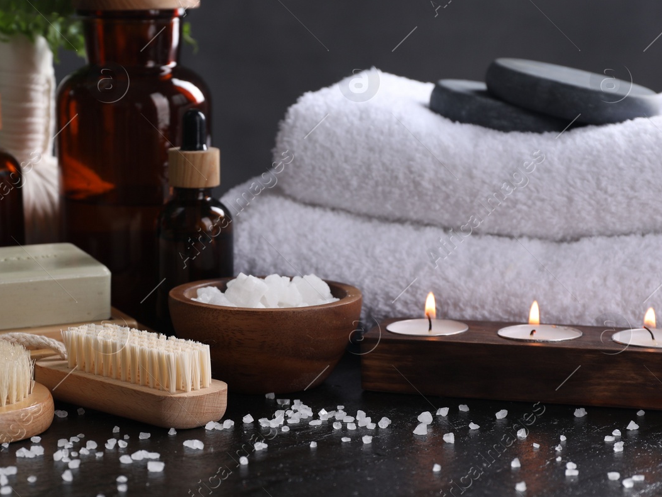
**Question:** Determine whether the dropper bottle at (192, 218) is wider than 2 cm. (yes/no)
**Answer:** yes

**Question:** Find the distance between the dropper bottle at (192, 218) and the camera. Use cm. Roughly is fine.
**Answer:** 70 cm

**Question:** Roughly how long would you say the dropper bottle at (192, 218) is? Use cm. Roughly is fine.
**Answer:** 11 cm

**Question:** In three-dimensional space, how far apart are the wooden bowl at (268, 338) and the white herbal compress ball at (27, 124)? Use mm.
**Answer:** 257 mm

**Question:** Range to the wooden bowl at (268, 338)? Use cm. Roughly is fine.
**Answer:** 64 cm

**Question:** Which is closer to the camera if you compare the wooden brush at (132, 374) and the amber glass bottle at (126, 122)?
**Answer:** the wooden brush

